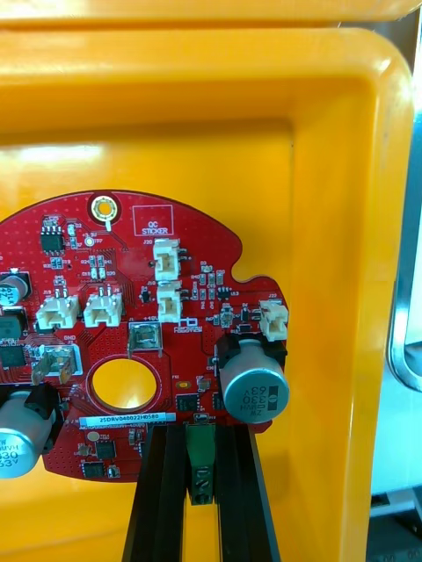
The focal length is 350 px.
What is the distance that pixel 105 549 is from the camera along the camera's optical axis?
0.23 metres

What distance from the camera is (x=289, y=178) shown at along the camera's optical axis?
0.628 ft

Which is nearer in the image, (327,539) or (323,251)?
(323,251)

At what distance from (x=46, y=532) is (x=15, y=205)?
0.22m

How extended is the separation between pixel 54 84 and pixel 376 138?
113 millimetres

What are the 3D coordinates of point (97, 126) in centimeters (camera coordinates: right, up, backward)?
(-5.1, 7.1, -16.7)

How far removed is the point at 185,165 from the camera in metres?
0.18

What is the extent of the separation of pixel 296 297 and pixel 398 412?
0.455 ft

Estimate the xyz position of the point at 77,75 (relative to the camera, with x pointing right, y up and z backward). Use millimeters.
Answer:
(-39, 62, -107)

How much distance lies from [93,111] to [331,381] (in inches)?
6.69

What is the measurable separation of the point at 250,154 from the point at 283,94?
4.7cm

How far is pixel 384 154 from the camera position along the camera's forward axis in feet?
0.42

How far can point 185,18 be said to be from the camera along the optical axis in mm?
107

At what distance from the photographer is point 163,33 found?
107 millimetres

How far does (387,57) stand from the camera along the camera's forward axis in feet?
0.39

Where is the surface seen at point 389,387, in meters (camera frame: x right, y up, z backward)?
(0.136, -0.084, -0.248)

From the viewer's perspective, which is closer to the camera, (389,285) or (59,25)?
(59,25)

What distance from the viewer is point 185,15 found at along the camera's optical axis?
0.11m

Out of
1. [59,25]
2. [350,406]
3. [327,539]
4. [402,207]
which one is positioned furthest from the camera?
[327,539]

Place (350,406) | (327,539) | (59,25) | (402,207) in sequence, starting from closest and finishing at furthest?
(59,25), (402,207), (350,406), (327,539)

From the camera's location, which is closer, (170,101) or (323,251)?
(170,101)

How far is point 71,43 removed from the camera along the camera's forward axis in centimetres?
10.4
